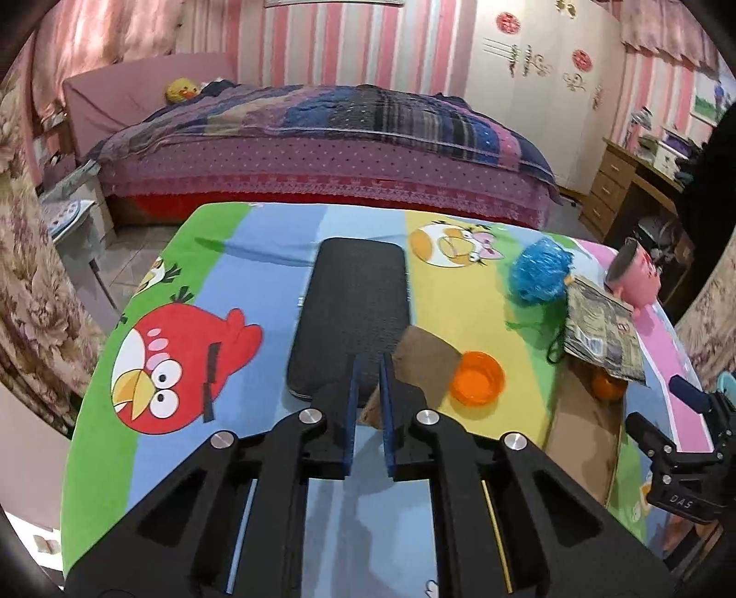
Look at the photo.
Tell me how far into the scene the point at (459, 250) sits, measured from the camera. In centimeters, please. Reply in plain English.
Its depth is about 28.7 centimetres.
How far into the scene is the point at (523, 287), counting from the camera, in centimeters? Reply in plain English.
About 22.9 centimetres.
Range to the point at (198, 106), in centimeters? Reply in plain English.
118.7 centimetres, roughly.
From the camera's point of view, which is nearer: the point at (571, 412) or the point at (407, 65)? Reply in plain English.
That's the point at (571, 412).
